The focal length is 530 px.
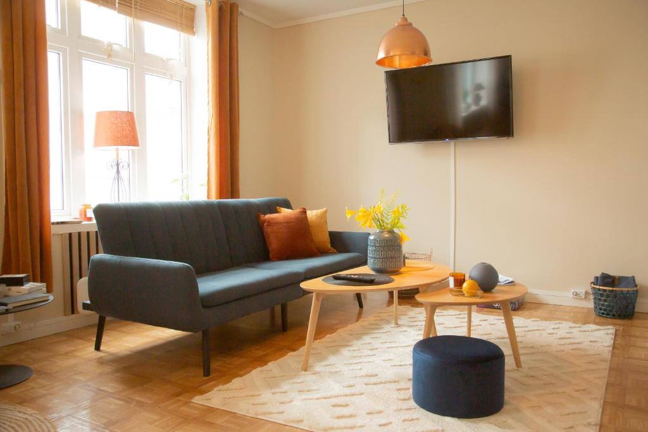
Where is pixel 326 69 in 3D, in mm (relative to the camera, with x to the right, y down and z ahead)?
(30, -1526, 5500)

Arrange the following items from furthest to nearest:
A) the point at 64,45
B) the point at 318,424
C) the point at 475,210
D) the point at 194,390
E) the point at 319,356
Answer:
the point at 475,210
the point at 64,45
the point at 319,356
the point at 194,390
the point at 318,424

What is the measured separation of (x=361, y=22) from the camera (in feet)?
17.3

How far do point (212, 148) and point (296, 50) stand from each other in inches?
64.0

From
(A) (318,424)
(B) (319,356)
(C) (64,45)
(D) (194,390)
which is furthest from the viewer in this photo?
(C) (64,45)

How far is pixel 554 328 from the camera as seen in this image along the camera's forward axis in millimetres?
3631

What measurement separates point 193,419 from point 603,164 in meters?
3.64

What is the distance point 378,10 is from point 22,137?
3397 millimetres

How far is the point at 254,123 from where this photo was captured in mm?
5504

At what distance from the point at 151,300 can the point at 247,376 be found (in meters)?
0.66

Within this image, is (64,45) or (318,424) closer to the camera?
(318,424)

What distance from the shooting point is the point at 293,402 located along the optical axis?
242 centimetres

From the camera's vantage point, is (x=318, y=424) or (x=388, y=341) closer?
(x=318, y=424)

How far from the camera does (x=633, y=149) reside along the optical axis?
4.12 meters

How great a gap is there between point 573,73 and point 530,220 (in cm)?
124

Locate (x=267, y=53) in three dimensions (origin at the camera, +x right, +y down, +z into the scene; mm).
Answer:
(-604, -1754, 5707)

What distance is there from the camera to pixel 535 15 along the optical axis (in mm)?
4422

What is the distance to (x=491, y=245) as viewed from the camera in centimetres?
471

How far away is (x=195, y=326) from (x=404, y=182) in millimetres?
2910

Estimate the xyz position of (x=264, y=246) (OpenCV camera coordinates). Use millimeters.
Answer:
(-477, 250, 4262)

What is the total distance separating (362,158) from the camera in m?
5.34

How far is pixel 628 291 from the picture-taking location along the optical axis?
3.90 m

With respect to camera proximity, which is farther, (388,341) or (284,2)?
(284,2)
